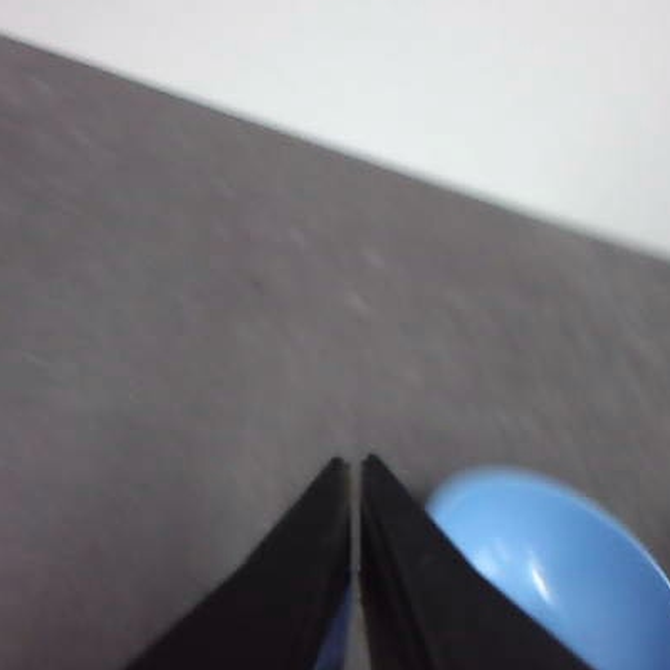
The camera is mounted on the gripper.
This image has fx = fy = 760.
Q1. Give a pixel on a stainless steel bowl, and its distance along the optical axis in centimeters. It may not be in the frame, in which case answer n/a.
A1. n/a

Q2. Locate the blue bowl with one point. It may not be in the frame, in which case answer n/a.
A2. (571,573)

